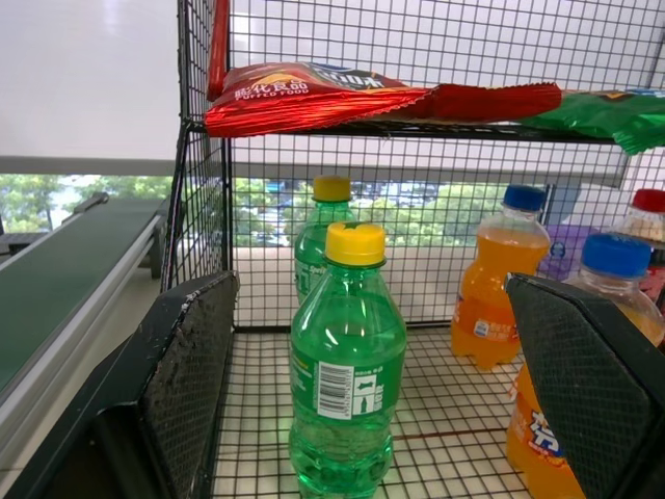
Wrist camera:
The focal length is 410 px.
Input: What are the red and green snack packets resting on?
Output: The upper wire shelf
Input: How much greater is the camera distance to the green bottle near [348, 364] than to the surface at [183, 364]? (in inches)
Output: 5 inches
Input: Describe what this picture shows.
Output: Two dark gripper fingers reach toward a wire rack holding green and orange drink bottles, with shiny snack packets on the shelf above and a green conveyor-like surface to the left.
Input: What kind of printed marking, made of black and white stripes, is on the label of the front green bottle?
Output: Barcode
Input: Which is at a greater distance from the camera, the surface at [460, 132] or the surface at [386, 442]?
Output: the surface at [386, 442]
